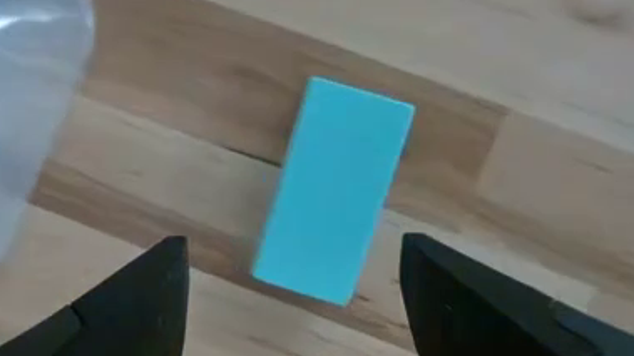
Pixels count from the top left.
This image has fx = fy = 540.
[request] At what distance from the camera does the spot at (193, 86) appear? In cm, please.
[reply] 17.8 cm
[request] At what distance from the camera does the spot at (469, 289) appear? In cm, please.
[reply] 8.3 cm
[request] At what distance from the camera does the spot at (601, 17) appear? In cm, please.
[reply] 17.4 cm
